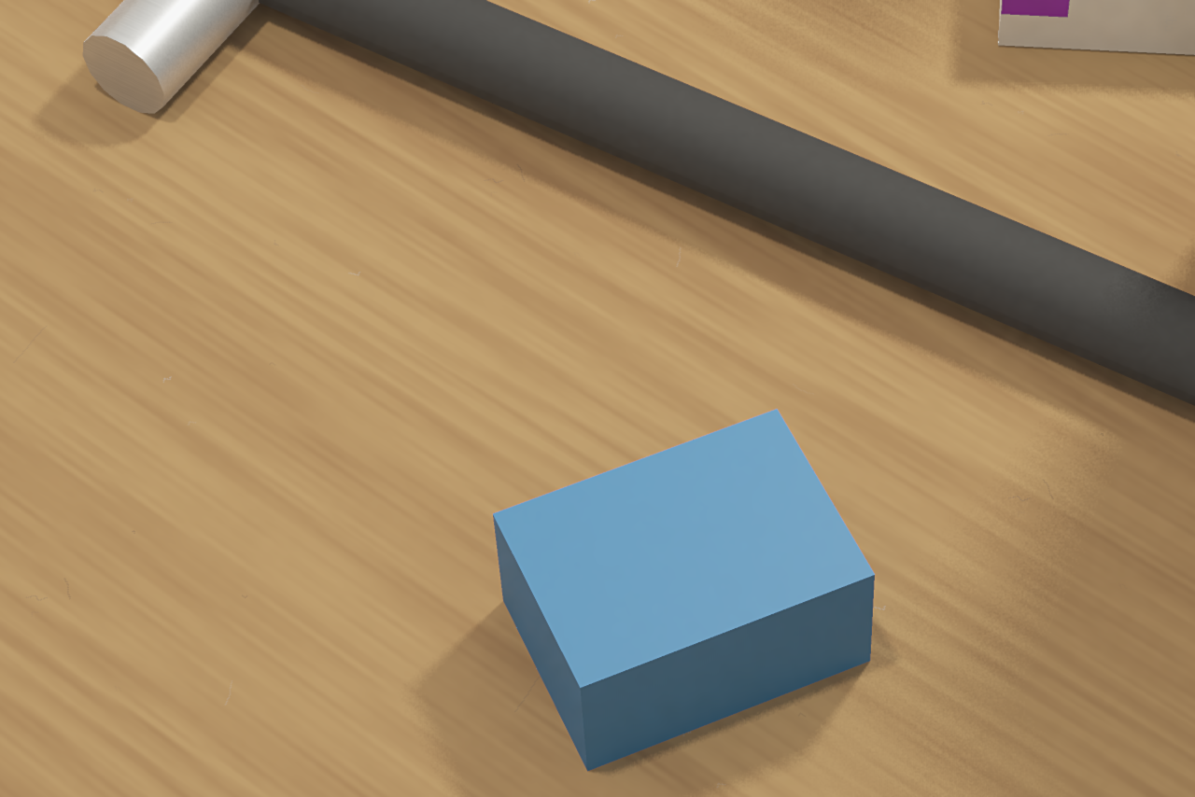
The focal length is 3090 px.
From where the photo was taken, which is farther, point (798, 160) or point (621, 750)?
point (798, 160)

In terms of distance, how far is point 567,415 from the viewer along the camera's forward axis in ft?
2.501

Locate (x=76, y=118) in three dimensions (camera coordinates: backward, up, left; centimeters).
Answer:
(-83.1, 7.5, 14.0)

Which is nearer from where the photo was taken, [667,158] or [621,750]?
[621,750]

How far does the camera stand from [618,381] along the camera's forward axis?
0.768 m

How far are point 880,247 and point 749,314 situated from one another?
38 mm

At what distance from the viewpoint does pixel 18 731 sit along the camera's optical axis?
2.340 feet

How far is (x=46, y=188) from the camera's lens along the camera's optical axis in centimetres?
81.6

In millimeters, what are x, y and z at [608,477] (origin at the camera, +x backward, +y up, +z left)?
(-706, -18, -2)

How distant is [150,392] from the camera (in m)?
0.772

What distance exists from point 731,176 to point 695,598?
0.140 m

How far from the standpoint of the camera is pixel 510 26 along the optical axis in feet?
2.654

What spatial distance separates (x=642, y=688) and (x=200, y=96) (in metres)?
0.240

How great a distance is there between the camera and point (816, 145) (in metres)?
0.780

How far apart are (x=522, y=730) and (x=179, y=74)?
218 millimetres

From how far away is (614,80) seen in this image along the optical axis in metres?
0.796

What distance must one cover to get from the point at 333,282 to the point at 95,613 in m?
0.112

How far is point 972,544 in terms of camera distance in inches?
28.89

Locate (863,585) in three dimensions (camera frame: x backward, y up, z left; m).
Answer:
(-0.689, -0.042, -0.059)

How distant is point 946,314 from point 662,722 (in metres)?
0.143

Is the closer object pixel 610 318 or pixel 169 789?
pixel 169 789
